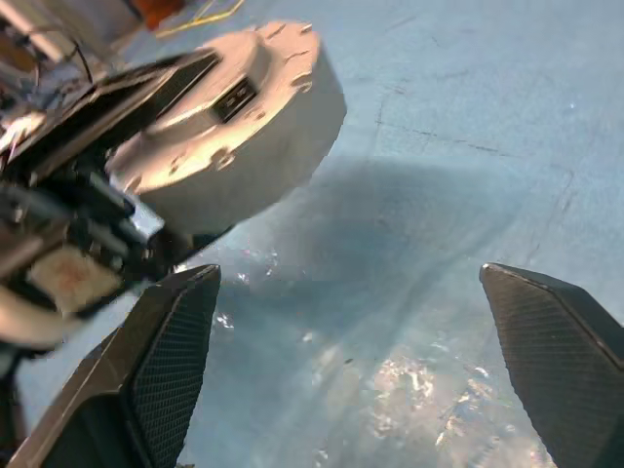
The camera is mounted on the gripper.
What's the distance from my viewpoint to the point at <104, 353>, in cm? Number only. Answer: 6.4
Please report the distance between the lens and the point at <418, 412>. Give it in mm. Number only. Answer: 128
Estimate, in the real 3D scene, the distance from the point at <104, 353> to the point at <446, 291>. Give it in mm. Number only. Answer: 122
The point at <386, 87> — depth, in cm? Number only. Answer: 25.4
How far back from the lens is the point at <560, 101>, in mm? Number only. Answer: 178
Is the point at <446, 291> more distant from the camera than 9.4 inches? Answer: no
